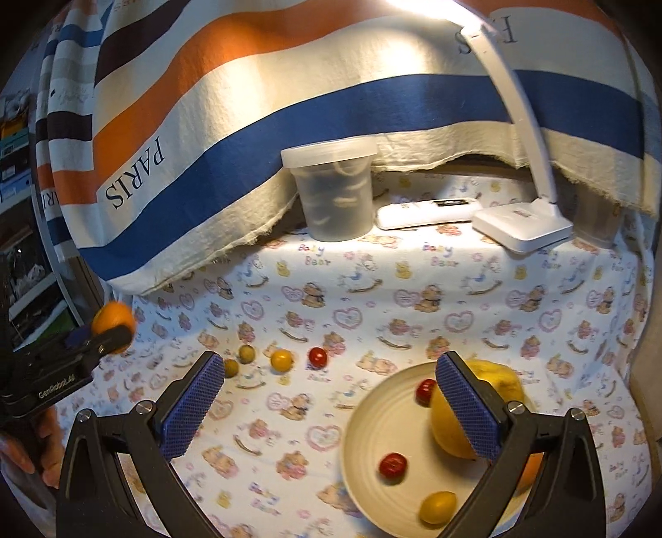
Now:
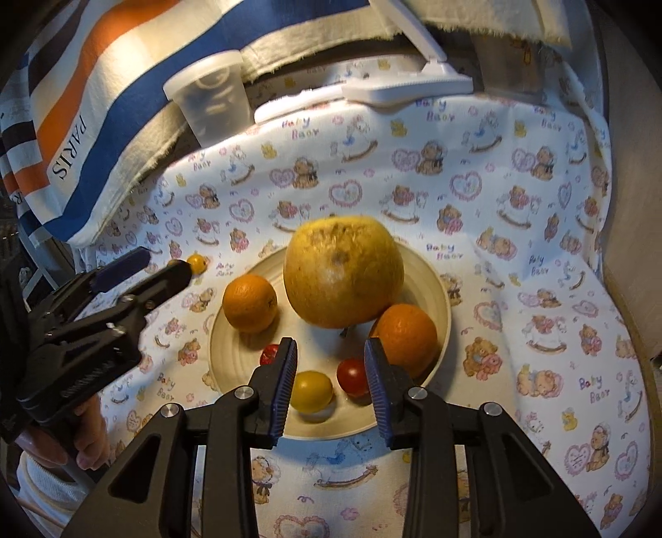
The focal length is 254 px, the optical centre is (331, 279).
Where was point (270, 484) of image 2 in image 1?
out of view
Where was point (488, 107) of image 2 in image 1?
[582, 256]
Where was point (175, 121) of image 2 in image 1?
[283, 193]
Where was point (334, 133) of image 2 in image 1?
[470, 268]
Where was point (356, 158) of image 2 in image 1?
[479, 293]
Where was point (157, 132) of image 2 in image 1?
[263, 202]
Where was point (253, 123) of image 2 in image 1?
[376, 226]
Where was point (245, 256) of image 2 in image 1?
[341, 362]
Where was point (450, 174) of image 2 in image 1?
[542, 311]
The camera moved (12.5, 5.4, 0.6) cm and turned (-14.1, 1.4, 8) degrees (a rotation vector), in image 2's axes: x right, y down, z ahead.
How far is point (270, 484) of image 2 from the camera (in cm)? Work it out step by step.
Same point in image 1: out of view, so can't triangulate
Depth ≈ 12.5 cm
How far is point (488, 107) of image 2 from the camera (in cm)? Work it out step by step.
Same point in image 1: (582, 256)
Lens distortion: too large to triangulate
Depth ≈ 16.5 cm
